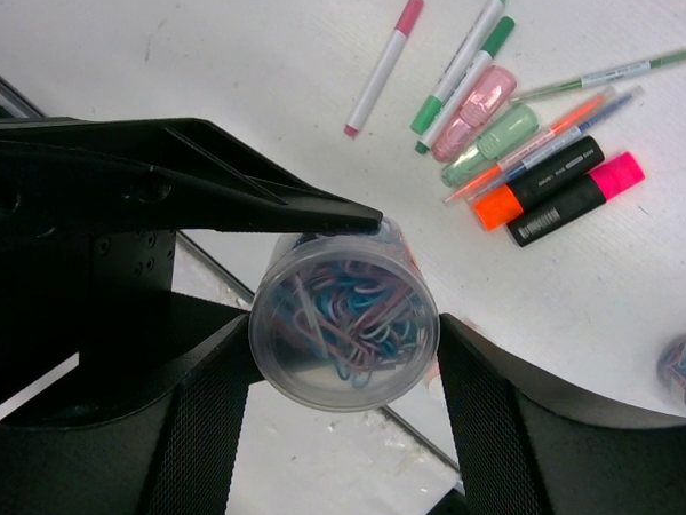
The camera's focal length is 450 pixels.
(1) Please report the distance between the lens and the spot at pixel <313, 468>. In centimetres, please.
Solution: About 44.5 centimetres.
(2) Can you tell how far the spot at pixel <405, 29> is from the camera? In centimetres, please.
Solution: Its depth is about 36.6 centimetres.
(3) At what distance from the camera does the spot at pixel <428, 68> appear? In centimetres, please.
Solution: Estimated at 37.3 centimetres.
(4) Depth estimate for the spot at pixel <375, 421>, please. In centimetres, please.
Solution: Looks like 42.3 centimetres.
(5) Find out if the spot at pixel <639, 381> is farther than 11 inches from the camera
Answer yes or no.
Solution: Yes
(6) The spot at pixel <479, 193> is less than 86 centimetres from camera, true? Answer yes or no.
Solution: Yes
